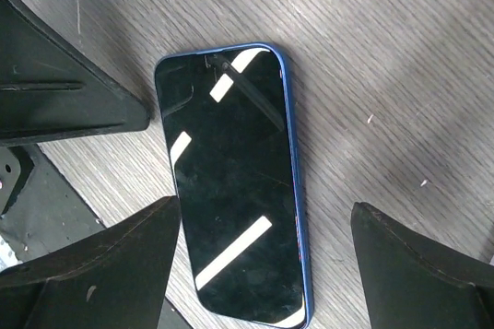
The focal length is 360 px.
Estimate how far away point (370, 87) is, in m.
0.147
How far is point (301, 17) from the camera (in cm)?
15.0
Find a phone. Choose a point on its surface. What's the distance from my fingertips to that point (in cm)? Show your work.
Where the fingertips would meet: pixel (263, 208), depth ≈ 14.9 cm
Phone: pixel (225, 98), depth ≈ 16.5 cm
Forward = object depth − fingertip depth = 16.5 − 14.9 = 1.6 cm
Right of the fingertips ≈ -1.8 cm
Down from the fingertips ≈ -4.8 cm
Total distance = √(forward² + right² + down²) = √(1.6² + (-1.8)² + (-4.8)²) = 5.4 cm
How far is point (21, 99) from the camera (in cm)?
15.2
